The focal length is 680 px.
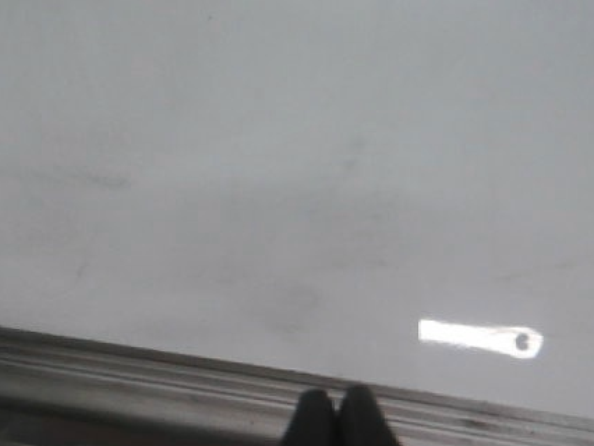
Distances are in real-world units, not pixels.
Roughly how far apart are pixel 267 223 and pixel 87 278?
5.1 cm

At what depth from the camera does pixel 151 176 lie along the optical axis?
0.188m

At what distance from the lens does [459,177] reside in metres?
0.178

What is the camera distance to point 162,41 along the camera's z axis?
0.626 feet

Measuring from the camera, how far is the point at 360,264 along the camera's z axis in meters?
0.179

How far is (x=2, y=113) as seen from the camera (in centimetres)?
19.5

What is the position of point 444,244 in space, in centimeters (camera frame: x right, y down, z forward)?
(3.9, 0.6, 17.7)

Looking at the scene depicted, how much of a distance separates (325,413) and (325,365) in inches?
3.11

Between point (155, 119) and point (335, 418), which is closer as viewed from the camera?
point (335, 418)

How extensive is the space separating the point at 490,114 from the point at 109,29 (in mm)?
105

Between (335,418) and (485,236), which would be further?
(485,236)

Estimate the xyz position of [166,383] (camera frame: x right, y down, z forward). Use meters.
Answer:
(-0.034, 0.042, 0.180)

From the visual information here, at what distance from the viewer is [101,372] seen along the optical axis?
18.3cm

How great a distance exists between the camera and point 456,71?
7.09 inches

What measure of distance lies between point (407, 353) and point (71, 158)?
0.344 feet

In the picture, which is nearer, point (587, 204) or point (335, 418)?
point (335, 418)

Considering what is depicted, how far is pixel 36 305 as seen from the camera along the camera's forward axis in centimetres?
18.9

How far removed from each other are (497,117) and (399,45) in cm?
3.2

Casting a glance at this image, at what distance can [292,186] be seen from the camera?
183 millimetres

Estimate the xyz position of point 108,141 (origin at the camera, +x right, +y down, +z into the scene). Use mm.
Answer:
(-51, -22, 190)

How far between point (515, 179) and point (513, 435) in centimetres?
6.6
